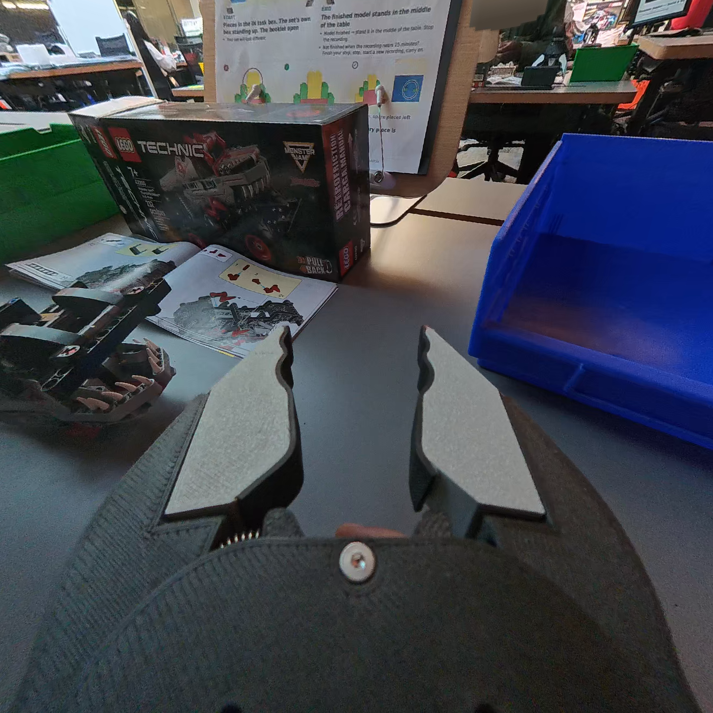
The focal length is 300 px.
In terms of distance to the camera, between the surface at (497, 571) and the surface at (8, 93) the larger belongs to the surface at (8, 93).
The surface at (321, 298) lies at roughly 31 cm from the camera.
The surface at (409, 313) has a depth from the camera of 29 cm.
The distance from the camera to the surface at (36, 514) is 18 cm.
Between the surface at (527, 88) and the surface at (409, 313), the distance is 157 cm.
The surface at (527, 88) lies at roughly 124 cm from the camera.
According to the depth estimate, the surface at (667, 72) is 113 cm from the camera.
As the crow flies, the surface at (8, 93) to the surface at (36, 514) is 444 cm.
